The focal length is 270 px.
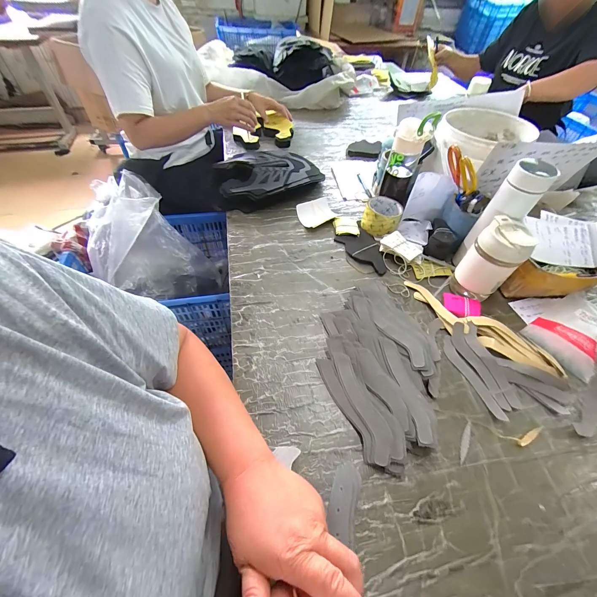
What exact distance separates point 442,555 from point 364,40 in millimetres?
2792

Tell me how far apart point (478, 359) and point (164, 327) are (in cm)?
49.4

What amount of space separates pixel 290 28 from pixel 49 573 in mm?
2818

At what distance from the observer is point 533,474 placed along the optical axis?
0.38 m

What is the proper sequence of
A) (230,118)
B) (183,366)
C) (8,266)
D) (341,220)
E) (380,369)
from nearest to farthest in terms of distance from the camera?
(8,266) < (183,366) < (380,369) < (341,220) < (230,118)

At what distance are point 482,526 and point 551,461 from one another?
0.15m

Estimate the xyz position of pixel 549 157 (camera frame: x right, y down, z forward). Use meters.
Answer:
(0.537, -0.301, 0.582)

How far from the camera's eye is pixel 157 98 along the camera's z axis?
3.088 feet

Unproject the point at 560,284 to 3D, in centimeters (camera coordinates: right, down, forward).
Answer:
(50.5, -2.7, 52.5)

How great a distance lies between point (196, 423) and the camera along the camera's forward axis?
0.974 ft

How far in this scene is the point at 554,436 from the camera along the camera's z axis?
408 millimetres

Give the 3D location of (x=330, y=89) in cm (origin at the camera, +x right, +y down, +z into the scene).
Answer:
(12.8, -82.8, 107.8)

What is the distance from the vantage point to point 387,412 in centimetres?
39.2

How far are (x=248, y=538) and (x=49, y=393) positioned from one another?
0.19 meters

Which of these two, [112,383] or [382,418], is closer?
[112,383]

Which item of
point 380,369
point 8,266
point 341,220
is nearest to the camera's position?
point 8,266

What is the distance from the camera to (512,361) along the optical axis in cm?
46.3

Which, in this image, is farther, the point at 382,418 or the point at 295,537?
the point at 382,418

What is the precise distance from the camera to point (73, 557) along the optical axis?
0.16 metres

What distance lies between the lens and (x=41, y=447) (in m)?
0.17

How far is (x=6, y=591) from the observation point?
13.9 cm

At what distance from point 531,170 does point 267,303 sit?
498mm

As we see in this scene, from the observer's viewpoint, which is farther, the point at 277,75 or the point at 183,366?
the point at 277,75
